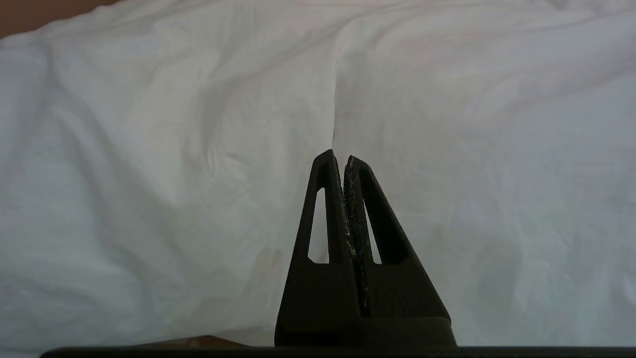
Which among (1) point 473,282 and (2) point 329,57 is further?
(2) point 329,57

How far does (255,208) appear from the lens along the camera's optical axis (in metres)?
0.27

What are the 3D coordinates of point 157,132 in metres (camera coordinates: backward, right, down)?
(-0.260, -0.134, -0.039)

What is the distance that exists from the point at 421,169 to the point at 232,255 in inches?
6.70

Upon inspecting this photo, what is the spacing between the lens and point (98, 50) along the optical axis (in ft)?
0.95

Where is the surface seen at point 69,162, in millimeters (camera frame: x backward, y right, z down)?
(-242, -194, -13)

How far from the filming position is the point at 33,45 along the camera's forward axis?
11.27 inches

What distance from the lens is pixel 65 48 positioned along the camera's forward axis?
282mm

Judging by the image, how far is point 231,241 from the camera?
0.861 feet

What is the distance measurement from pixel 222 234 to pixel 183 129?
9.5 cm

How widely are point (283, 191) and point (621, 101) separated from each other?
0.946 feet

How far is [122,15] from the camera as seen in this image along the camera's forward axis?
0.41 m

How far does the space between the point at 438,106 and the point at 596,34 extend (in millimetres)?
259

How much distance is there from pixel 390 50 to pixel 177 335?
0.34 metres

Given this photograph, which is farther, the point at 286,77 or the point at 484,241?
the point at 286,77

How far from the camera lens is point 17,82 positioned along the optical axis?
26.6cm

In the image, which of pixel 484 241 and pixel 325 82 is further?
pixel 325 82

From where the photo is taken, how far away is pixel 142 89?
27.6cm

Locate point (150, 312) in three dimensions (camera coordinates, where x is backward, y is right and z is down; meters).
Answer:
(-0.269, -0.146, 0.113)

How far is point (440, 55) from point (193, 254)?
0.948 feet

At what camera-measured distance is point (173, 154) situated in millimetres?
256
